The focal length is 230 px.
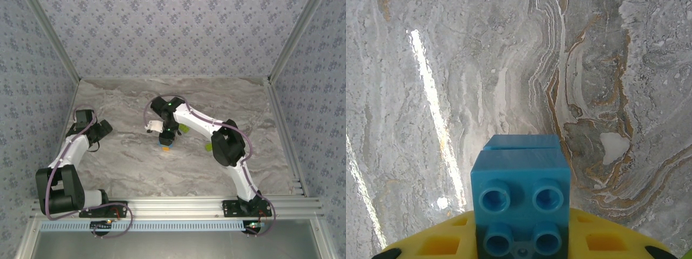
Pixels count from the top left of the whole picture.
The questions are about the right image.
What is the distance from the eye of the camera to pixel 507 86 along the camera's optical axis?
0.476ft

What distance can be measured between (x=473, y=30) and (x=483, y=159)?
0.302 feet

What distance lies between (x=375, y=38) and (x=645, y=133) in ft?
0.59

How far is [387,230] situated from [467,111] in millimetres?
123

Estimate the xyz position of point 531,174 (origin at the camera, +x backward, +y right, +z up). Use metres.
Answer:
(-0.072, 0.004, -0.014)

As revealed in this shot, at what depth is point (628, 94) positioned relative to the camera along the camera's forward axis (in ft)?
0.45

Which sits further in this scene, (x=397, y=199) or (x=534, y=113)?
(x=397, y=199)

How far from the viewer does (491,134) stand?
6.05 inches

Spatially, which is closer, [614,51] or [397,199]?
[614,51]

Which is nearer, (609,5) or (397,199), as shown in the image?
(609,5)

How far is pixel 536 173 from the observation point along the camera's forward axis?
0.07 m

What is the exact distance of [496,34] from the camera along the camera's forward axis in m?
0.14

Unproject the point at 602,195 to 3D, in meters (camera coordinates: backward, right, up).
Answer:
(-0.155, 0.057, -0.045)

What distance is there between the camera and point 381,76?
0.502 ft

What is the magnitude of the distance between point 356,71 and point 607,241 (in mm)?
176

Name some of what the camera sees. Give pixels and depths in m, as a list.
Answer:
- grey marble table [417,81]: 0.151 m

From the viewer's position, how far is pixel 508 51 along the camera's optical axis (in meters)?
0.14

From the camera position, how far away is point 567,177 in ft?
0.24
